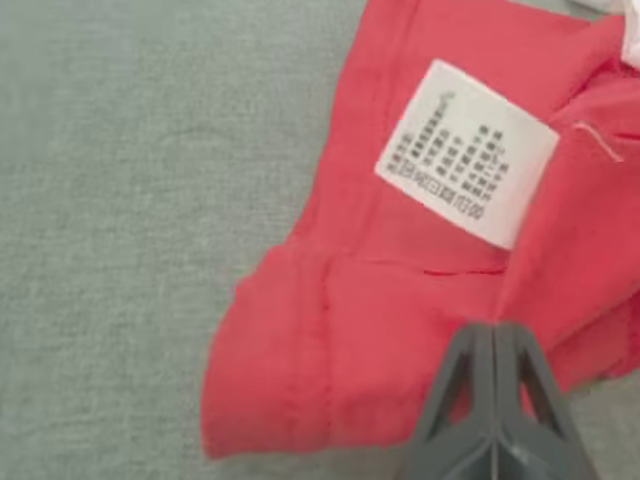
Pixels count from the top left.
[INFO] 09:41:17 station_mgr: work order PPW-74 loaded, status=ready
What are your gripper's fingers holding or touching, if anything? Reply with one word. Unclear
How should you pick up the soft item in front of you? Pinch a raised fold of the fabric and lift slowly so it doesn't slip or snag.
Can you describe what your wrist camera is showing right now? I see a piece of red fabric with stitched seams lying on a grey-green cloth-like surface. A white tag with rows of dark printing is on the fabric, and something white shows at the top right corner. My grey gripper fingers are at the bottom of the view.
Identify the one closer to the camera: the spot at (189, 347) or the white care label seen at (465, 151). the white care label seen at (465, 151)
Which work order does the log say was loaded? The log says work order PPW-74 was loaded.
